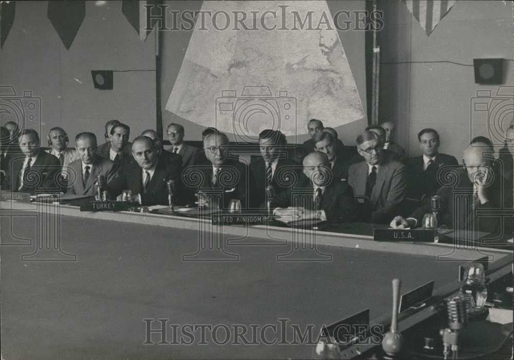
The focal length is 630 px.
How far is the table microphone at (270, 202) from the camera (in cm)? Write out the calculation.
Edges: (269, 184), (270, 215)
True size across the view: about 19.3 cm
Size in pixels = sqrt((270 - 269)^2 + (215 - 184)^2) = 31 px
Distance = focal length * true size / size in pixels = 630 * 19.3 / 31 = 392.2 cm
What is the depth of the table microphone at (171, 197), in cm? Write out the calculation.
Edges: (170, 179), (172, 211)
True size across the view: about 19.9 cm
Size in pixels = sqrt((172 - 170)^2 + (211 - 179)^2) = 32 px
Distance = focal length * true size / size in pixels = 630 * 19.9 / 32 = 391.8 cm
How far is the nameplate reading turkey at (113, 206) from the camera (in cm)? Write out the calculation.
Edges: (80, 206), (139, 206)
True size across the view: about 38.6 cm
Size in pixels = 139 - 80 = 59 px
Distance = focal length * true size / size in pixels = 630 * 38.6 / 59 = 412.2 cm
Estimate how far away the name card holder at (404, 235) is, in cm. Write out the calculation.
Edges: (373, 234), (436, 235)
True size across the view: about 29.9 cm
Size in pixels = sqrt((436 - 373)^2 + (235 - 234)^2) = 63 px
Distance = focal length * true size / size in pixels = 630 * 29.9 / 63 = 299.0 cm
